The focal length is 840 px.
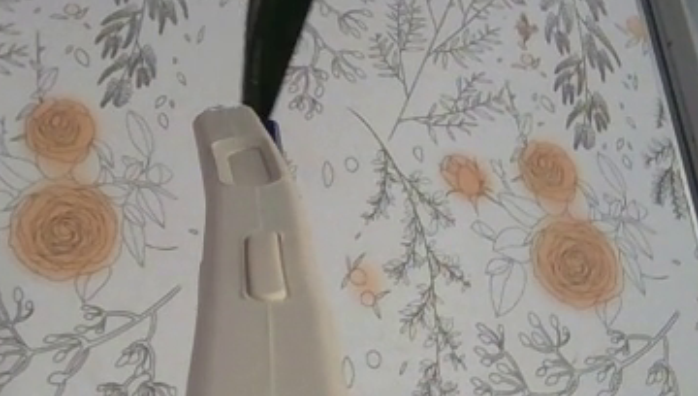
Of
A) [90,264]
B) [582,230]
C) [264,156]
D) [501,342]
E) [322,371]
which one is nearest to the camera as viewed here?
[322,371]

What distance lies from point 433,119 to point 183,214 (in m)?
0.118

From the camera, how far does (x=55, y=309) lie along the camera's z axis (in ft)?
0.926

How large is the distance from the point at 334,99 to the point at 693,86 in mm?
178

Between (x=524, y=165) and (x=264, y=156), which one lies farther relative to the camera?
(x=524, y=165)

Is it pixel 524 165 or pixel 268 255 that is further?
pixel 524 165

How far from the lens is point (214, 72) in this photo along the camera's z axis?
0.341 metres

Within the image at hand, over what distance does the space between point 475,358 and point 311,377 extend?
0.827 ft

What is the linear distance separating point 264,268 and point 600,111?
12.86 inches

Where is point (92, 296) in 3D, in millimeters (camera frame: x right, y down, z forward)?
(-91, 35, 289)

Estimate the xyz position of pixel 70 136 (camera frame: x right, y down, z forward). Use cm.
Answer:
(-10.7, -2.3, 31.0)

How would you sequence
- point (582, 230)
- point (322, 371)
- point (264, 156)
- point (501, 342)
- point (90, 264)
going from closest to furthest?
1. point (322, 371)
2. point (264, 156)
3. point (90, 264)
4. point (501, 342)
5. point (582, 230)

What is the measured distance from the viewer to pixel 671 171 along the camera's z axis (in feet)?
1.289

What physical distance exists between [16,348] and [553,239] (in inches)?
8.49

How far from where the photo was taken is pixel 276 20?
0.152 metres

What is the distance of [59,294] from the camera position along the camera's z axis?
0.934ft

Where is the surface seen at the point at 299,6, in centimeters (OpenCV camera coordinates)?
(-0.9, -3.4, 15.0)

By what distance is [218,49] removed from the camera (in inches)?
13.65

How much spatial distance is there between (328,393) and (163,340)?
221 mm

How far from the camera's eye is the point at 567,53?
0.404 metres

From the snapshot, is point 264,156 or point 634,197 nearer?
point 264,156

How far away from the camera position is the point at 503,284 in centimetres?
34.2

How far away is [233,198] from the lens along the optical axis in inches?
4.38
